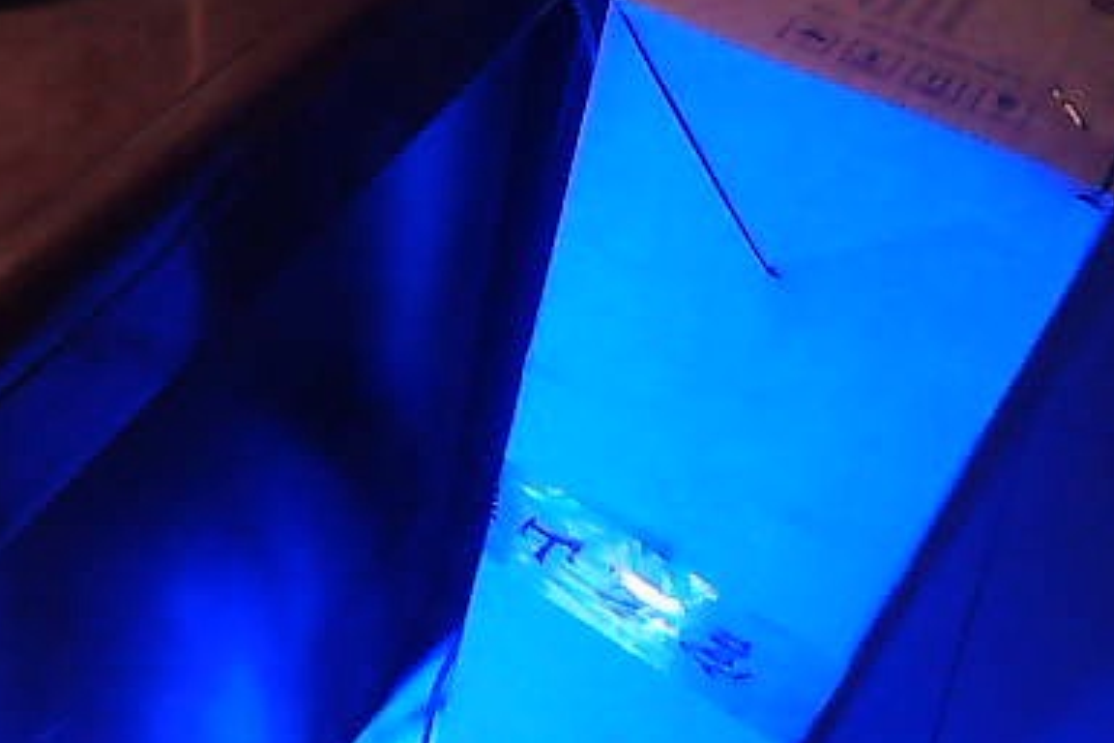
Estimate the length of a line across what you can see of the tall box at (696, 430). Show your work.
Physical span ≈ 11.3 cm
Endpoints: (529, 363), (930, 525)
Span in the image = sqrt((930 - 529)^2 + (525 - 363)^2) = 432 px
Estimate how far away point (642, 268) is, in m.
0.34
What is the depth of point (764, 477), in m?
0.35
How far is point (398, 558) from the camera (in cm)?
85.6
